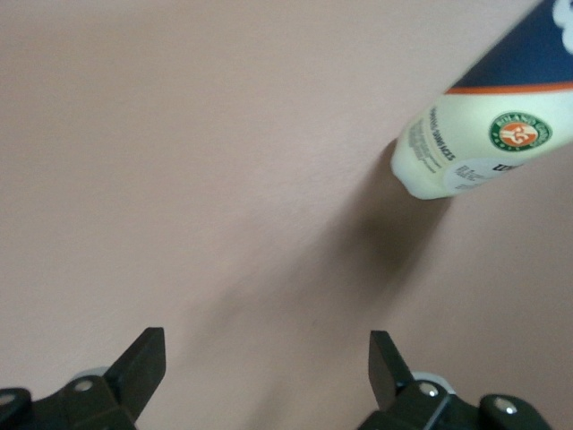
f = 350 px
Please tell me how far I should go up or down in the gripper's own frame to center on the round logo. Looks like 10.7 cm up.
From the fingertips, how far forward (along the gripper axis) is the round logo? 3.2 cm in the pointing direction.
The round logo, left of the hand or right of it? Right, as far as I can tell.
